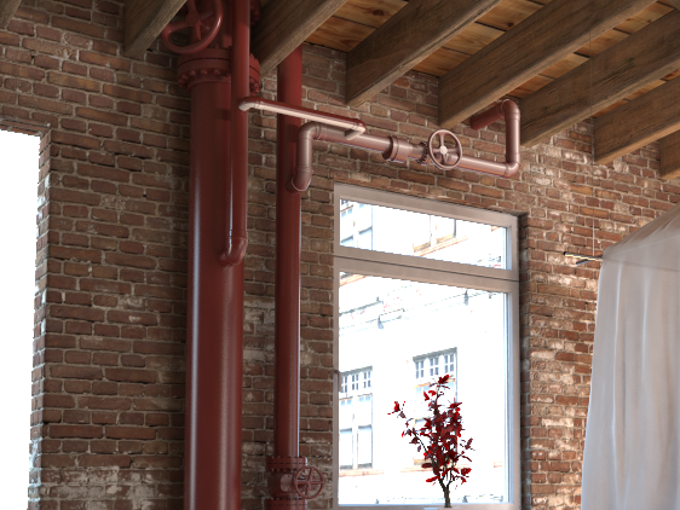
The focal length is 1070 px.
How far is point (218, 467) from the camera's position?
15.9 ft

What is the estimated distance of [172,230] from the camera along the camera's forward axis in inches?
209

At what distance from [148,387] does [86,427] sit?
0.33 metres

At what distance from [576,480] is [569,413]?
0.40 m

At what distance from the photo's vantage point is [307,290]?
18.3 ft

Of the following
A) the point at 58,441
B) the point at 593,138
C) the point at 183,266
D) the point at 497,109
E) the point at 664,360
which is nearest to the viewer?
the point at 664,360

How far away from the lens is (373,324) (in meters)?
5.83

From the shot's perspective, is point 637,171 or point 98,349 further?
point 637,171

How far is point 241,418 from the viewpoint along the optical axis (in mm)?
4985

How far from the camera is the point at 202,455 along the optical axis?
15.9 feet

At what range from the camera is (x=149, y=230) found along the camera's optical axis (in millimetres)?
5253

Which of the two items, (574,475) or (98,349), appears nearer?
(98,349)

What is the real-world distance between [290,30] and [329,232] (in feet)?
3.50

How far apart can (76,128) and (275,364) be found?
1.39 metres

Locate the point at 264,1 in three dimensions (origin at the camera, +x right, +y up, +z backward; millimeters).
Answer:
(-352, 1204, -5460)

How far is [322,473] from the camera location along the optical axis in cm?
541

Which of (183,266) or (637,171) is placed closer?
(183,266)

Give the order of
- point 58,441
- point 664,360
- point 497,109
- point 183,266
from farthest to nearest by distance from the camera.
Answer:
1. point 497,109
2. point 183,266
3. point 58,441
4. point 664,360

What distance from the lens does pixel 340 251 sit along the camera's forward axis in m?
5.80

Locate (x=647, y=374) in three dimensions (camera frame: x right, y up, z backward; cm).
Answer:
(130, -49, -439)

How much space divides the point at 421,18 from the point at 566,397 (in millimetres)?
2383

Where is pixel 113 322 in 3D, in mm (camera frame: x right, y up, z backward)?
(-1027, -317, -5083)

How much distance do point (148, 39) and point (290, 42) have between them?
0.64 meters
